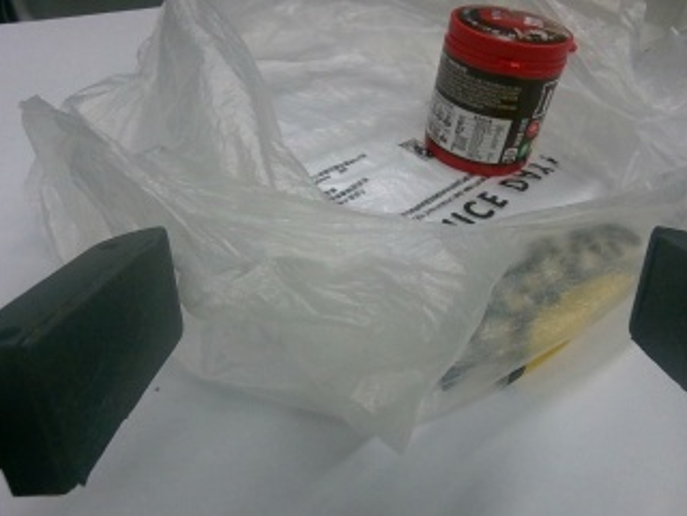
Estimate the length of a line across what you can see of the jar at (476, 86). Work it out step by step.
Actual size ~ 5.9 cm
Edges: (437, 77), (548, 103)
Apparent size = sqrt((548 - 437)**2 + (103 - 77)**2) = 114 px
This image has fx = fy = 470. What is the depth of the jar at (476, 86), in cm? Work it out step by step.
Depth = focal length * actual size / apparent size = 470 * 5.9 / 114 = 24.3 cm
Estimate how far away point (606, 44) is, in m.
0.27
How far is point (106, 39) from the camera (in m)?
0.35
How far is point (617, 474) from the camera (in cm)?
14.9
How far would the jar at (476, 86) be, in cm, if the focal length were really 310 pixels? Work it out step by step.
Depth = focal length * actual size / apparent size = 310 * 5.9 / 114 = 16.0 cm
